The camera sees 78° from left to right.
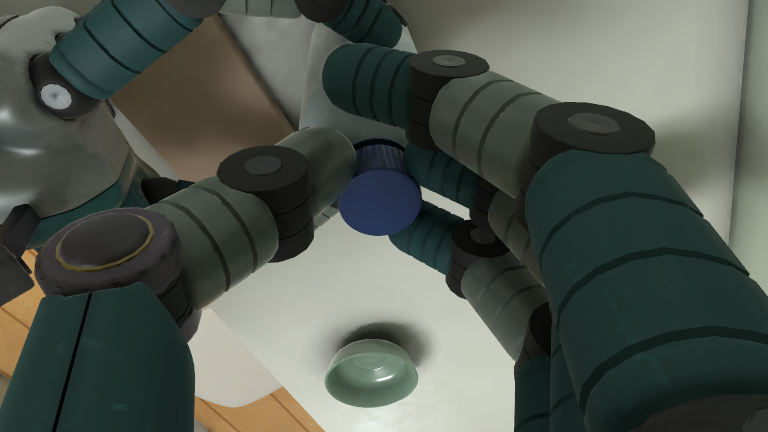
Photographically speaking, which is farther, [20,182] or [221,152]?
[221,152]

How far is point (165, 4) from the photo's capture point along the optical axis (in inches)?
7.91

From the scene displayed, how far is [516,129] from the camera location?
12.1cm

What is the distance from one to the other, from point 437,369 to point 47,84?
0.529 meters

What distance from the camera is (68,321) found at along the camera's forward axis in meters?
0.103

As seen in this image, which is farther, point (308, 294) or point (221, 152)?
point (308, 294)

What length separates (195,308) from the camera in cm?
14.3

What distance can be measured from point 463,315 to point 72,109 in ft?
1.454

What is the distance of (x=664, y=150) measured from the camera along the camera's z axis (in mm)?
431

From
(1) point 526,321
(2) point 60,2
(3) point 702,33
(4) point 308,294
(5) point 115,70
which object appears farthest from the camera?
(4) point 308,294

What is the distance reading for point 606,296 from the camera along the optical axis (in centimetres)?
7.4

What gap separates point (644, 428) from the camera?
61mm

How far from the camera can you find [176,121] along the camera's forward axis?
0.376 m

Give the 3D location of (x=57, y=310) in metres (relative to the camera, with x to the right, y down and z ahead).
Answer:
(-0.074, 0.021, 0.107)

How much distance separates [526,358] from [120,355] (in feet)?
0.403

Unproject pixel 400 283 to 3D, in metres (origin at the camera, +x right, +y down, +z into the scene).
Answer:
(0.018, 0.074, 0.516)

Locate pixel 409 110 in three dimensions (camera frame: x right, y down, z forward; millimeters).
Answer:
(8, -34, 154)

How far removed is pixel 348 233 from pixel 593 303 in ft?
1.312

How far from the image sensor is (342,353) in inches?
21.18

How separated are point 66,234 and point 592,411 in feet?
0.424

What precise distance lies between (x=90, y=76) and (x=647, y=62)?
38.7 centimetres

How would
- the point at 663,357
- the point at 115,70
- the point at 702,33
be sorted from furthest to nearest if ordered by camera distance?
1. the point at 702,33
2. the point at 115,70
3. the point at 663,357

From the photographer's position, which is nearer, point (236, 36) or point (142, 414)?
point (142, 414)
